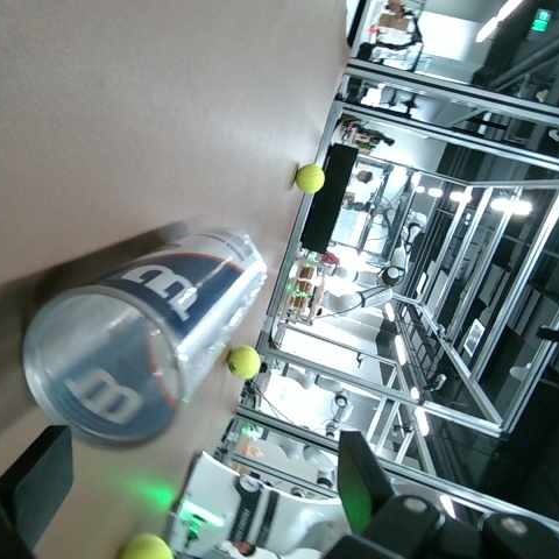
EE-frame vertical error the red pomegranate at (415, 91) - no red pomegranate in view
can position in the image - (144, 339)
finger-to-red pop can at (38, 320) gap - no red pop can visible
